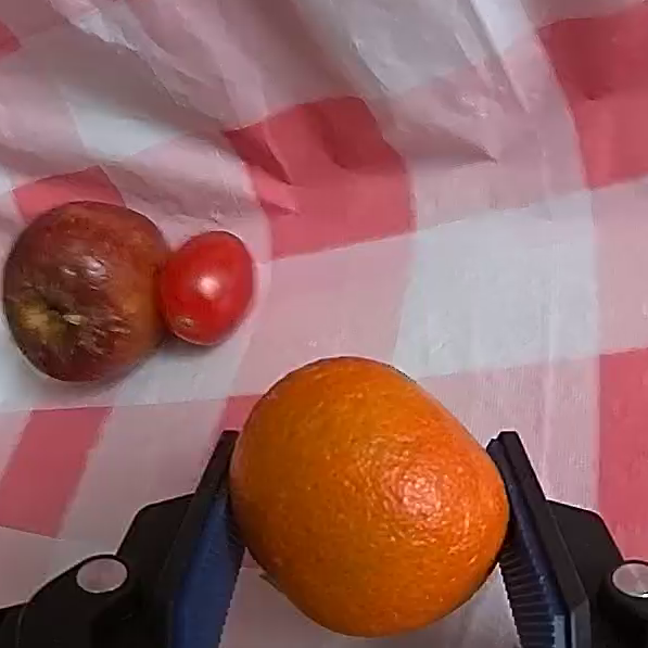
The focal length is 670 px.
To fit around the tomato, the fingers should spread 0.03 m.
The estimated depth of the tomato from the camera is 0.21 m.
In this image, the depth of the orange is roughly 0.08 m.
